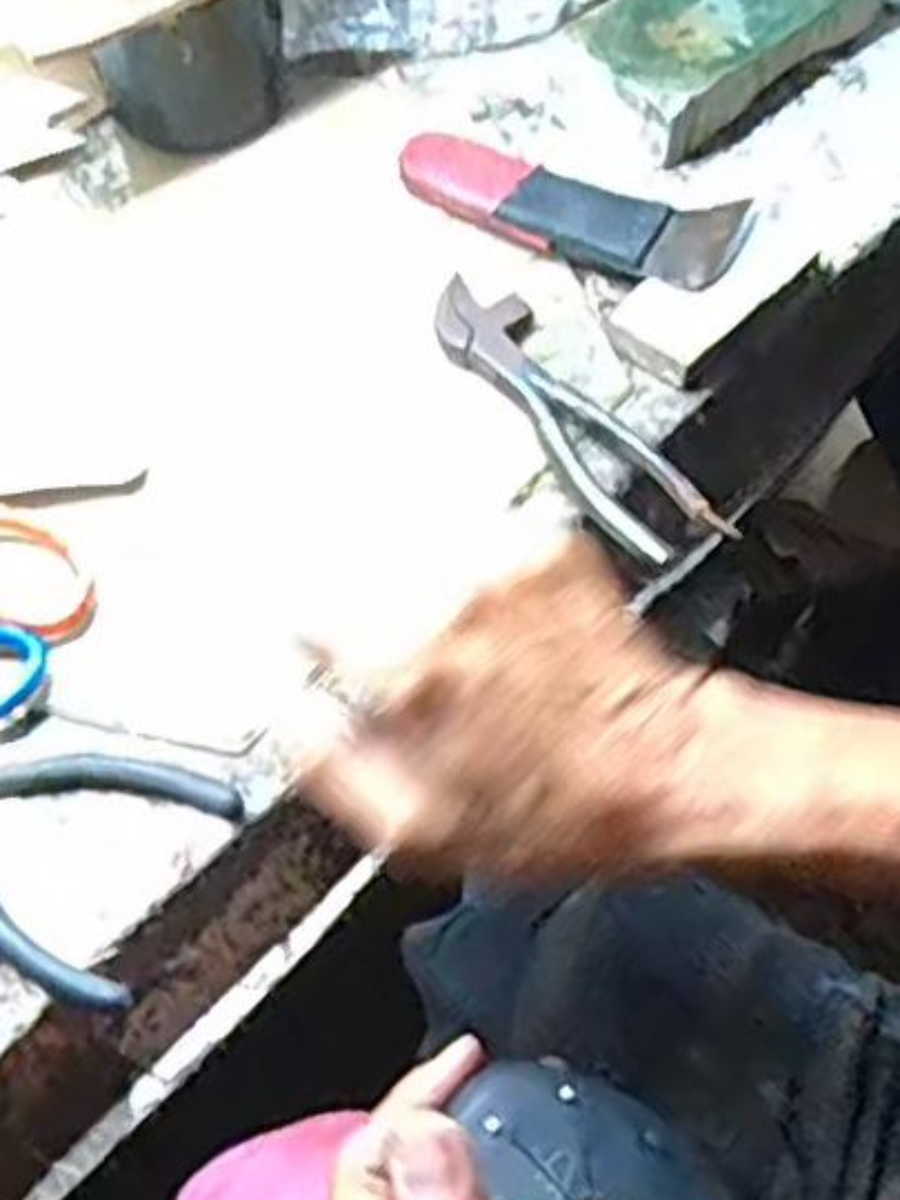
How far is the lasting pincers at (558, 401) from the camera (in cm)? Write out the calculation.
Edges: (439, 297), (675, 551)
Physical size ≈ 15.5 cm
Size in the image = √((675 − 439)² + (551 − 297)²) = 347 px
Focal length ≈ 1290 px
Depth = focal length × physical size ÷ size in the image = 1290 × 15.5 ÷ 347 = 57.6 cm
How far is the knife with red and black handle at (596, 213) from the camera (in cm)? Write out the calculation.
Edges: (400, 175), (741, 250)
Physical size ≈ 17.6 cm
Size in the image = √((741 − 400)² + (250 − 175)²) = 349 px
Depth = focal length × physical size ÷ size in the image = 1290 × 17.6 ÷ 349 = 65.1 cm
